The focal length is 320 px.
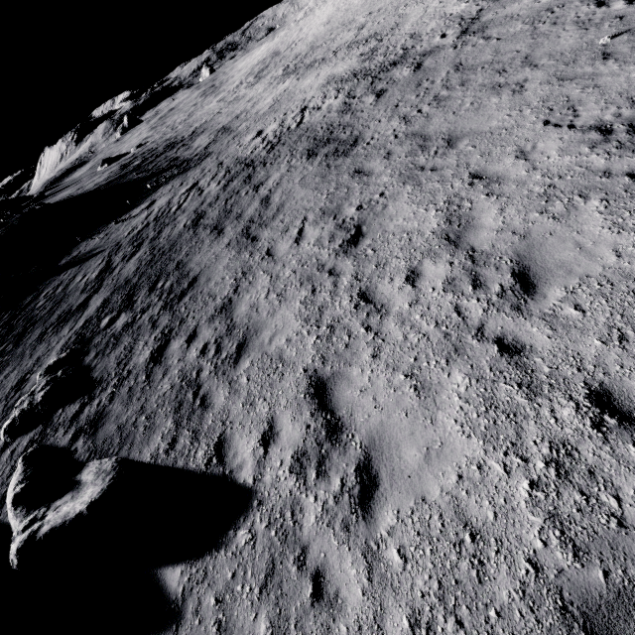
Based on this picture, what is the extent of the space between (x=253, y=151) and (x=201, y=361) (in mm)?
14239

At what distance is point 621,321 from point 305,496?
16.4 feet

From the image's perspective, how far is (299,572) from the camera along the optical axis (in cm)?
412

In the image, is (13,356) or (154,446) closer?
(154,446)

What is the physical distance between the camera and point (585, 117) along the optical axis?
7.12 metres

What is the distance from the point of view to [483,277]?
5684 millimetres

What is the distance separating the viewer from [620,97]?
7.00 m

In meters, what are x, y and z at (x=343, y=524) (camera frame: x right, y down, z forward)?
(0.35, 2.77, 4.25)

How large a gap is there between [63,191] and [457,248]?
55821 millimetres

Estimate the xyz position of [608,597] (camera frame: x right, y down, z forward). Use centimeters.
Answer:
(265, 256, 289)

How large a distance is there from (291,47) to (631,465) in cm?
5453

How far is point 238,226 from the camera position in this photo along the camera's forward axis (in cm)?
1172

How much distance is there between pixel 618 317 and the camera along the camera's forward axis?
4297mm

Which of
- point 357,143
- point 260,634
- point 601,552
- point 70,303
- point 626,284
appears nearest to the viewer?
point 601,552

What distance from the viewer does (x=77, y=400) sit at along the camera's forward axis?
8.59m

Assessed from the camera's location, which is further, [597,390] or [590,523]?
[597,390]

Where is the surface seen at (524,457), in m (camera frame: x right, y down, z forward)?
(2.48, 1.68, 3.81)

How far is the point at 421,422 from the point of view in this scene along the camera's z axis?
15.1 feet

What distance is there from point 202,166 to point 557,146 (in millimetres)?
18949

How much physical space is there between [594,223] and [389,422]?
4809mm

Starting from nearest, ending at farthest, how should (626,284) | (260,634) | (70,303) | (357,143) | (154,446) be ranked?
(260,634)
(626,284)
(154,446)
(357,143)
(70,303)

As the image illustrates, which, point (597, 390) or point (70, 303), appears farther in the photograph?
point (70, 303)

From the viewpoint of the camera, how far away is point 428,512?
391 cm
